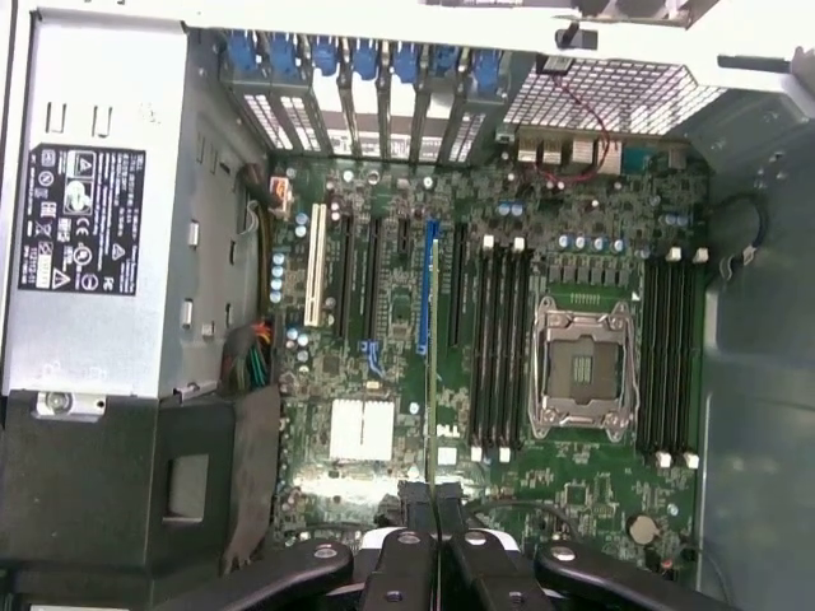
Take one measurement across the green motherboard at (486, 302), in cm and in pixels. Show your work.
True size ≈ 24.5 cm
Opposite edges: (479, 498), (492, 165)
Size in the image = √((492 - 479)² + (498 - 165)²) = 333 px
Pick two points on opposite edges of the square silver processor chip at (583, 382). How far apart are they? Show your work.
True size ≈ 8.3 cm
Opposite edges: (581, 426), (587, 312)
Size in the image = √((587 - 581)² + (426 - 312)²) = 114 px
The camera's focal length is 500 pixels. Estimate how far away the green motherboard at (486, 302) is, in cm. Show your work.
Distance from the camera = focal length · true size / size in the image = 500 · 24.5 / 333 = 36.8 cm
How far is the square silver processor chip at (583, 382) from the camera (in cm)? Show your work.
Distance from the camera = focal length · true size / size in the image = 500 · 8.3 / 114 = 36.4 cm
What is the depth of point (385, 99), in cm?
27.2
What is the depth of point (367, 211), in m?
0.368
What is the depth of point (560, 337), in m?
0.361
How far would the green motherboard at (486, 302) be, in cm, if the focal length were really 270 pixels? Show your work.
Distance from the camera = focal length · true size / size in the image = 270 · 24.5 / 333 = 19.9 cm
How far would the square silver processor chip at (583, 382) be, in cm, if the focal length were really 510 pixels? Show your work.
Distance from the camera = focal length · true size / size in the image = 510 · 8.3 / 114 = 37.1 cm
